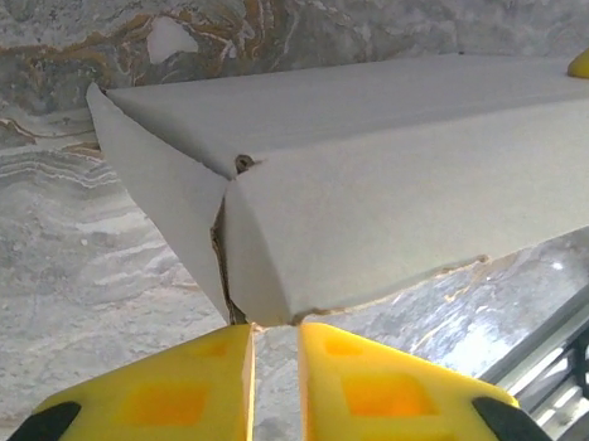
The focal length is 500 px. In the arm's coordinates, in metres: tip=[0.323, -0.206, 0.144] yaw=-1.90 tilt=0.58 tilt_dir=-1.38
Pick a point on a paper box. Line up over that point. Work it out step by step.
Paper box: at (314, 189)
Where the gripper would land: (119, 202)
Gap right in the image ≈ 0.012 m
Gap up in the image ≈ 0.029 m
Image right, in the arm's axes = (cos(yaw), sin(yaw)) = (cos(-1.90), sin(-1.90)) = (-0.323, -0.946)
Image up, in the arm's axes = (-sin(yaw), cos(yaw)) = (0.946, -0.323)
Move = gap right × image right + gap up × image up = 0.012 × (-0.323, -0.946) + 0.029 × (0.946, -0.323) = (0.024, -0.021) m
New position = tip + move = (0.323, -0.206) + (0.024, -0.021) = (0.347, -0.227) m
Distance to move = √(0.024² + (-0.021)²) = 0.032 m
Lined up already (within 0.02 m)? 0.032 ≥ 0.02, so no
